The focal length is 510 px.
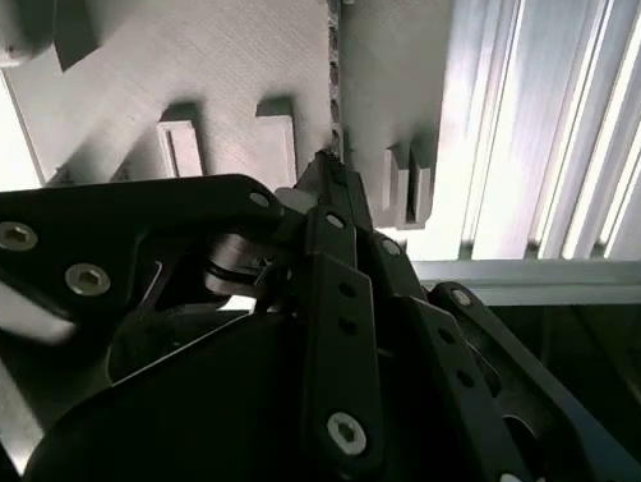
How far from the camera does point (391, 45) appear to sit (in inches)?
9.03

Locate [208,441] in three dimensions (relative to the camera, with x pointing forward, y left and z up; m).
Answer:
(0.065, 0.014, -0.025)

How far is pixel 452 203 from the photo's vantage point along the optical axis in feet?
0.938

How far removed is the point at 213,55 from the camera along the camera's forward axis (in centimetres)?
22.9

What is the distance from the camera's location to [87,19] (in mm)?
214

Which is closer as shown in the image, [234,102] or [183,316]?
[183,316]

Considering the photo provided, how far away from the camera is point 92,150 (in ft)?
0.834

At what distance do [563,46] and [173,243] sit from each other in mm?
221

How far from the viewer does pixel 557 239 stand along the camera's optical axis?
30.3cm

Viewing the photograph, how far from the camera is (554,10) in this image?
229mm

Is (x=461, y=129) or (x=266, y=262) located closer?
(x=266, y=262)

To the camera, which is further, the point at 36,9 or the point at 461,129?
the point at 461,129

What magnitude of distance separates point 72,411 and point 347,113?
0.685 feet

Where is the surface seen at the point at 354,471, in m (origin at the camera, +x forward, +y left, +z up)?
(0.063, -0.004, -0.028)

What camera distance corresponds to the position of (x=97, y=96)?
237 mm

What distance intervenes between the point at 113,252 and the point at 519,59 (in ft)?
0.735

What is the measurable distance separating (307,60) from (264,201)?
0.136m

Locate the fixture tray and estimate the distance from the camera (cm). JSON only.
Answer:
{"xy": [235, 32], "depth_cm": 22.3}
